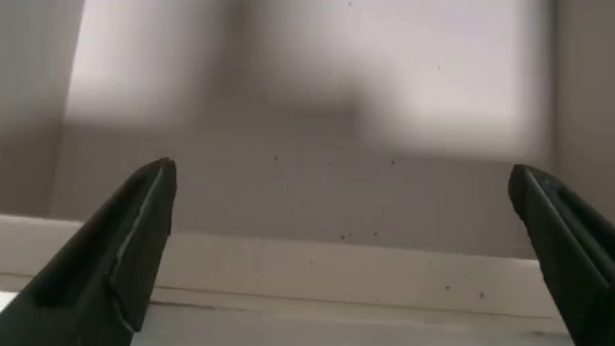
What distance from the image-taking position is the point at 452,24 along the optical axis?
0.293 m

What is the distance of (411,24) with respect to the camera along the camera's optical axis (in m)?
0.294

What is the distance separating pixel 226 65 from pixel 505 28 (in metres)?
0.183

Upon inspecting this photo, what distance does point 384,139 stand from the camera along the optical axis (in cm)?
27.7

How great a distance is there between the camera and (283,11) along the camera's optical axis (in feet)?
0.968

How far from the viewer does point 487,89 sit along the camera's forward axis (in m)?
0.287

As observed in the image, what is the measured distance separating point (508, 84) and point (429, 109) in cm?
5.4

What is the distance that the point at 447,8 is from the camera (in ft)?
0.962

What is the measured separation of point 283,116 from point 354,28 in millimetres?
78

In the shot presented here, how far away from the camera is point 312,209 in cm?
25.4

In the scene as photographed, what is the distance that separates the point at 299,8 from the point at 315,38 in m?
0.023

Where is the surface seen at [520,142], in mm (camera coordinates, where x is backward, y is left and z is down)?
(-279, -135, -20)

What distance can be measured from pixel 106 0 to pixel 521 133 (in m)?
0.279

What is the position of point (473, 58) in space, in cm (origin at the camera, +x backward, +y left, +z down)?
(-29.0, -10.9, -7.5)

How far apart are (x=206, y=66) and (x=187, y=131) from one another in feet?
0.152

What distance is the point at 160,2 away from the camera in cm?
29.2

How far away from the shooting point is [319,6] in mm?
296

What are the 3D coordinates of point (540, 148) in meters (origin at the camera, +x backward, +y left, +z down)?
(-0.277, -0.147, -0.015)
